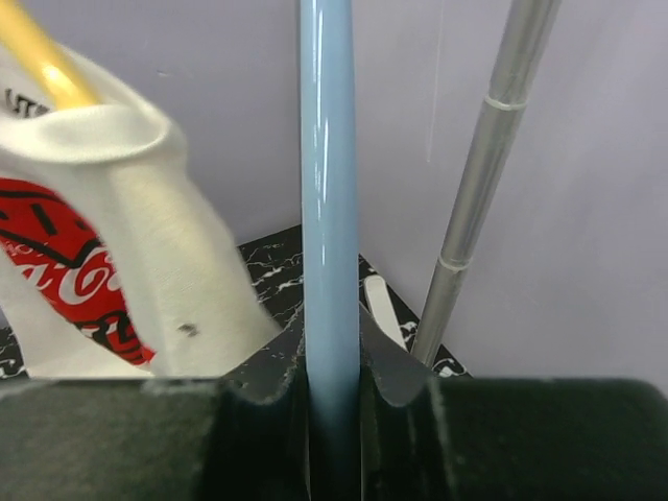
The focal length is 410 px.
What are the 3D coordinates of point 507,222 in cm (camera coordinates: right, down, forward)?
(16.0, -3.0, 38.5)

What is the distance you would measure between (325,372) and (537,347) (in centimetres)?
39.0

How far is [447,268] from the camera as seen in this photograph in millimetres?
304

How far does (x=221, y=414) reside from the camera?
0.039 m

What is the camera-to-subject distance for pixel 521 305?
1.336ft

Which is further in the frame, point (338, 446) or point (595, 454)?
point (338, 446)

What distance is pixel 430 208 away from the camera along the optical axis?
1.566ft

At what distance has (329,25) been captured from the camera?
0.275ft

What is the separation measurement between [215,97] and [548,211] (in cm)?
41.7

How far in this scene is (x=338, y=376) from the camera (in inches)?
3.25

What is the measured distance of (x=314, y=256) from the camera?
0.273ft

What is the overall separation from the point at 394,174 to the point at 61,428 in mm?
510

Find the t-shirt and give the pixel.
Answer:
[146, 240]

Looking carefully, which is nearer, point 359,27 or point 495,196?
point 495,196

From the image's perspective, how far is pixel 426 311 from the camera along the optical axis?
0.349 metres

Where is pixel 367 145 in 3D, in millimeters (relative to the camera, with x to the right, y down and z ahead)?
(40, -147, 548)

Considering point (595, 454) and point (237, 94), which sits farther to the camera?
point (237, 94)

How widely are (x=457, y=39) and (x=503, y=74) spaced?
189 mm
